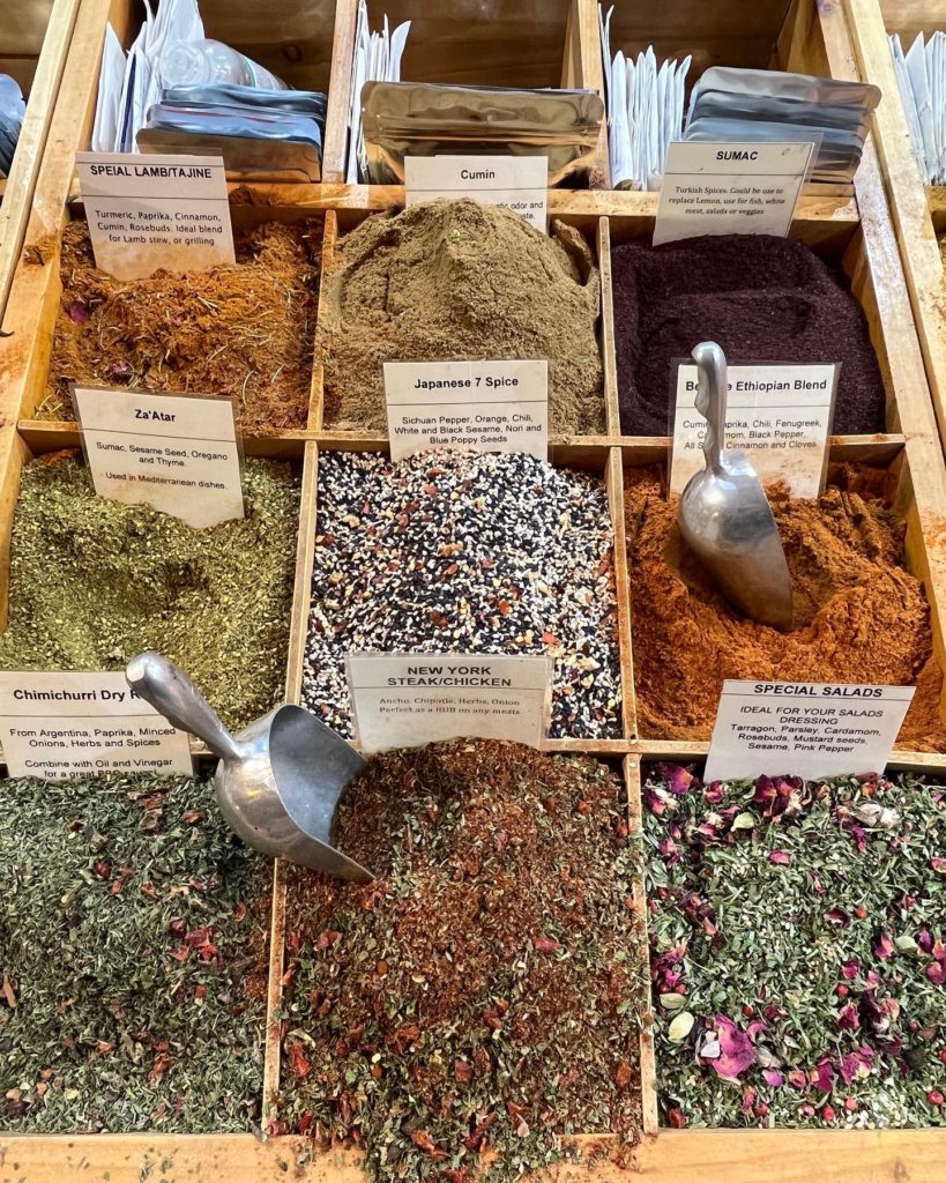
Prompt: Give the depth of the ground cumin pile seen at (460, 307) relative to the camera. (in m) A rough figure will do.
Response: 0.90 meters

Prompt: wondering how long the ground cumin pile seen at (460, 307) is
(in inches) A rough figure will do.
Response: 7 inches

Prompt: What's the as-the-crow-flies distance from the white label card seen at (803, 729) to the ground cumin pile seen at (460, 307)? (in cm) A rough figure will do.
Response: 34 centimeters

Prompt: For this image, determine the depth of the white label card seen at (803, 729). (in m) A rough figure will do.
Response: 0.75 meters

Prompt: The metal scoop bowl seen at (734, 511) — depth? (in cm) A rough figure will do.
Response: 81 centimeters

